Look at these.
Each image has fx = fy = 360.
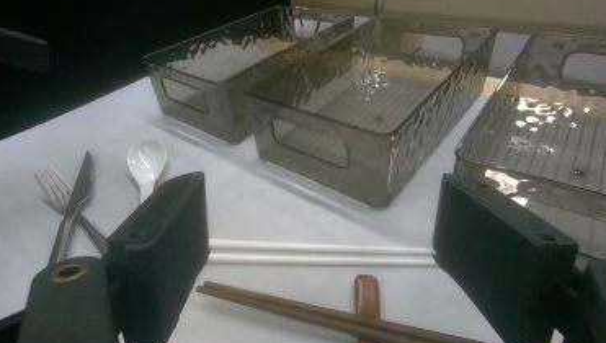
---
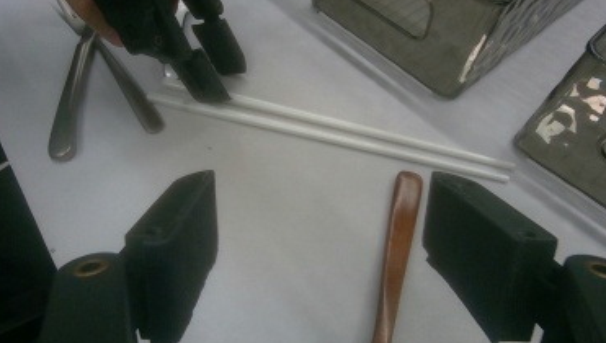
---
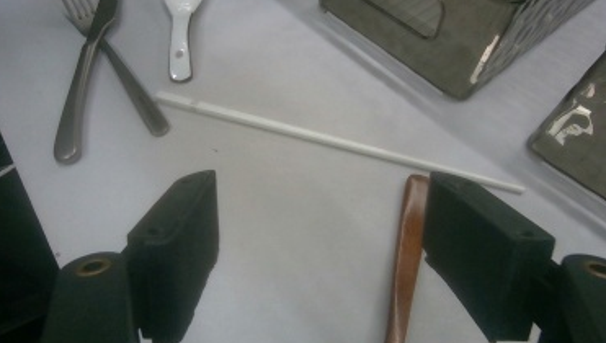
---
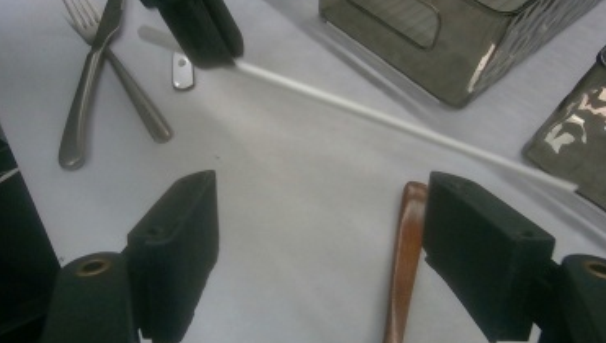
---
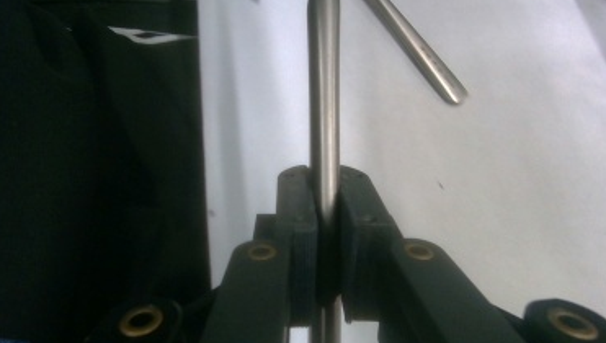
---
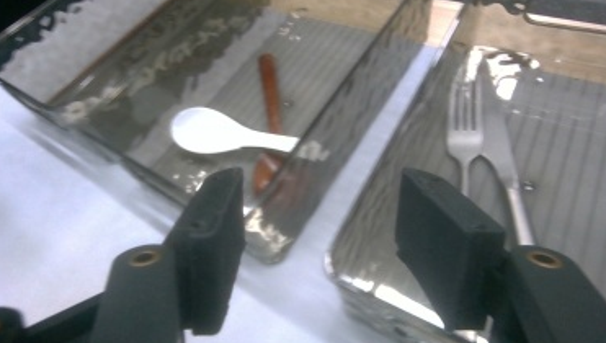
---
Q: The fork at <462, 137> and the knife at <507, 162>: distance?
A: 3 centimetres
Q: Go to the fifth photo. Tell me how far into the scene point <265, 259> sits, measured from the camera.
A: 6 centimetres
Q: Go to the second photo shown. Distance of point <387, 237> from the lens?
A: 20 centimetres
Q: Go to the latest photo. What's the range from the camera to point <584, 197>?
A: 23 centimetres
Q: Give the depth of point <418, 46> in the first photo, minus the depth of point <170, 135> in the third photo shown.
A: 23 centimetres
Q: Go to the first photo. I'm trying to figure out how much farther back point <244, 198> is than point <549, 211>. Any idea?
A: 12 centimetres
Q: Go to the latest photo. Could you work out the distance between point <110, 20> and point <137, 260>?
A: 44 centimetres
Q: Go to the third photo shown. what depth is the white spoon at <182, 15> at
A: 29 centimetres
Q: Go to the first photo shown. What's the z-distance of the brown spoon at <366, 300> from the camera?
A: 23 centimetres
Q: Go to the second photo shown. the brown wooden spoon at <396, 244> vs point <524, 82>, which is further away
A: point <524, 82>
